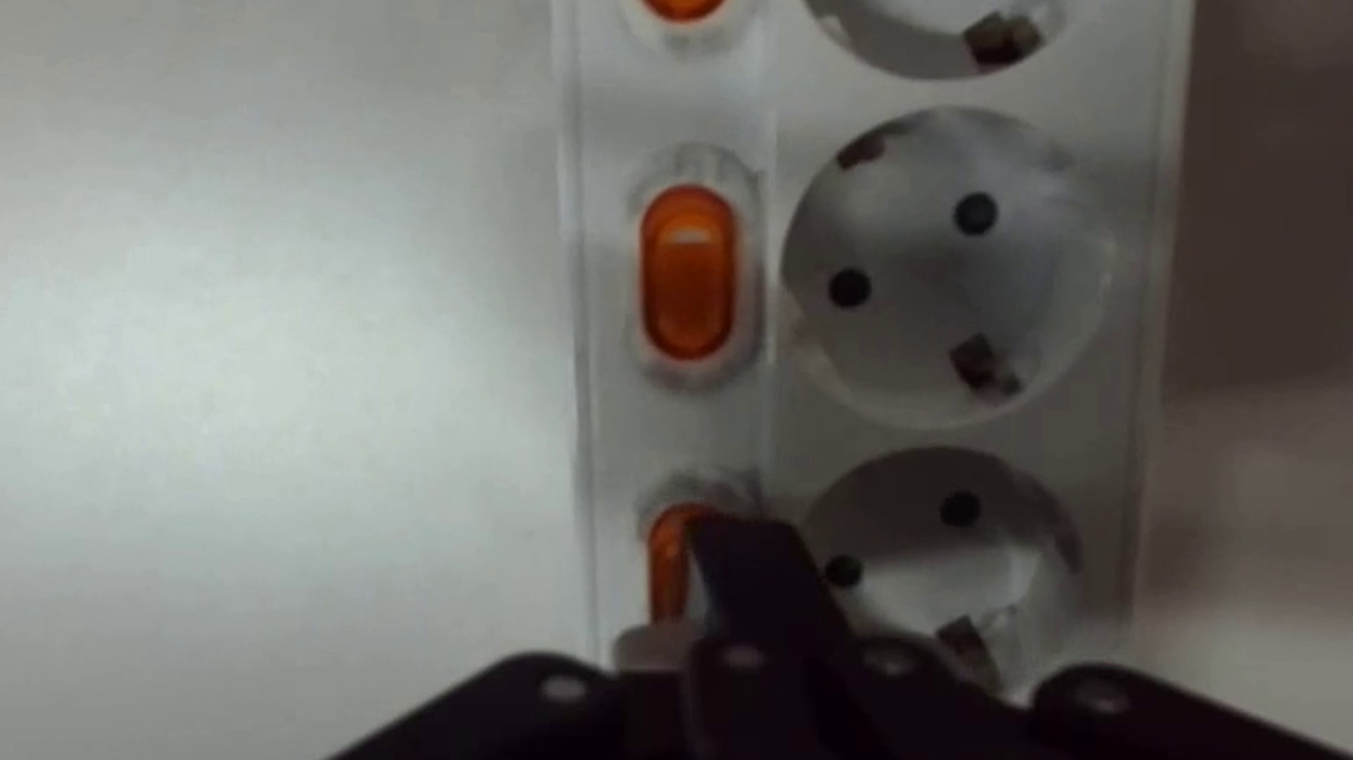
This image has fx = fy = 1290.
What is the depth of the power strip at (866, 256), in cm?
16.3
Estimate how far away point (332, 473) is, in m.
0.23
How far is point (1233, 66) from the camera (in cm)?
18.9
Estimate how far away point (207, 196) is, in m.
0.21
